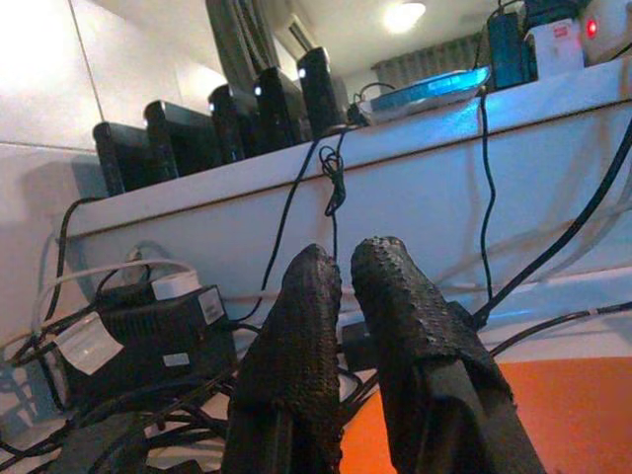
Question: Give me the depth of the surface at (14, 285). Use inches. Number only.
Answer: 17.8

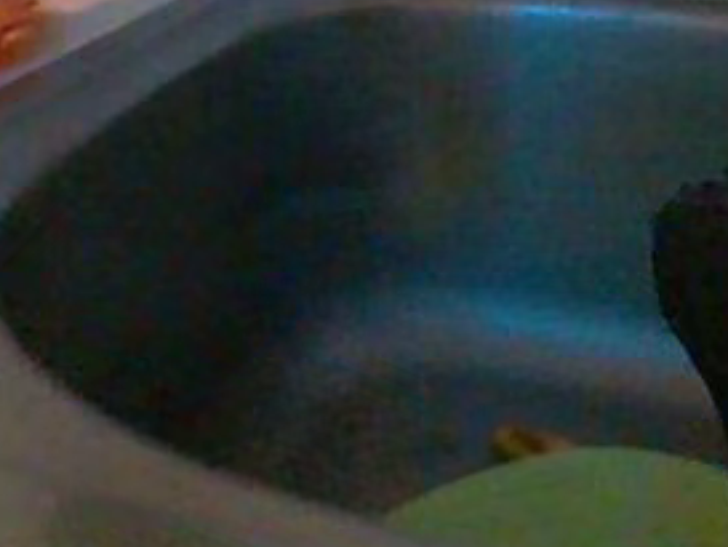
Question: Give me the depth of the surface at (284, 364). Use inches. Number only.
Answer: 17.9

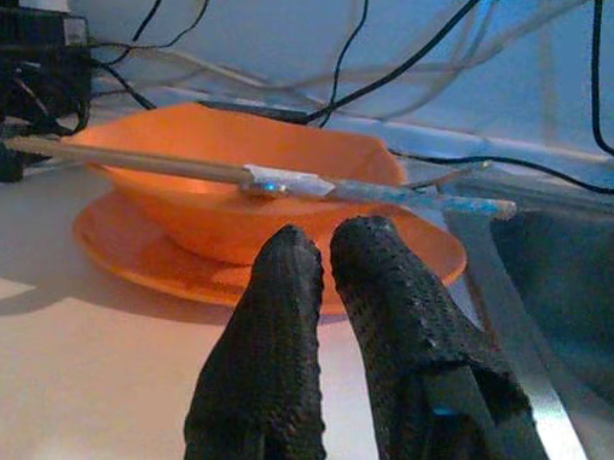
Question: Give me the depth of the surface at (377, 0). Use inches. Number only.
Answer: 19.1

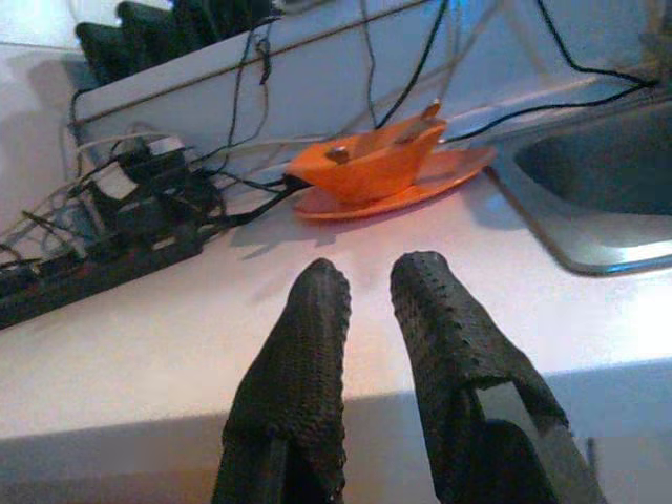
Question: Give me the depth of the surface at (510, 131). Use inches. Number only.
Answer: 22.5

